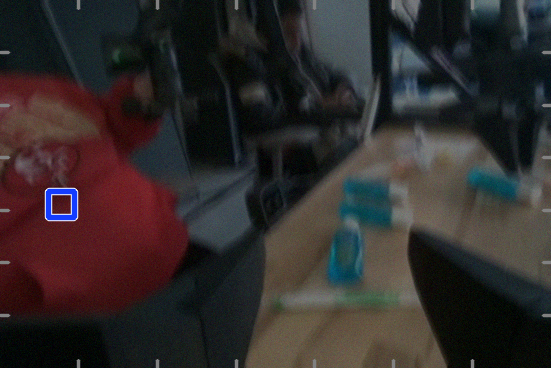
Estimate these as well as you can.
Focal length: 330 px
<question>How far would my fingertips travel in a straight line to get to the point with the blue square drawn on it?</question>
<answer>~42.7 centimetres</answer>
